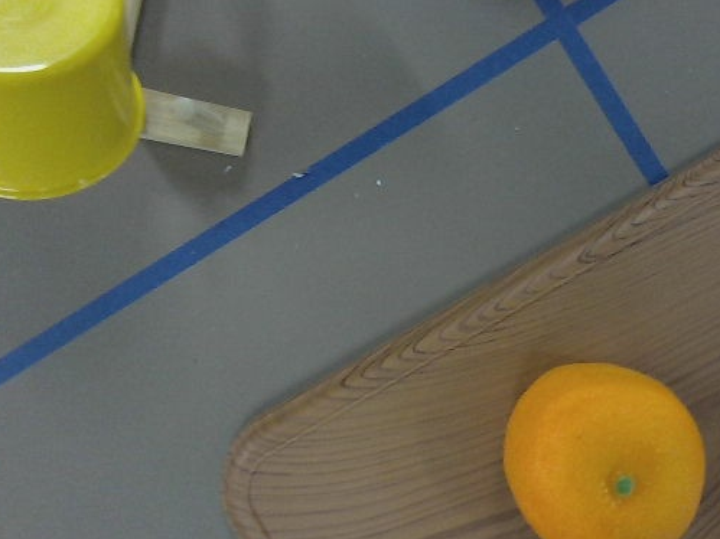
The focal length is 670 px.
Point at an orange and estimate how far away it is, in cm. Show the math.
Position in the image: (603, 448)
Edge pixels: (504, 465), (704, 465)
Apparent size = 704 − 504 = 200 px
True size ≈ 7.3 cm
Distance = focal length × true size / apparent size = 670 × 7.3 / 200 = 24.5 cm
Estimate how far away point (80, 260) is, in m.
0.296
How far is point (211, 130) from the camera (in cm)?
27.8
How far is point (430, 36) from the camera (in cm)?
30.1
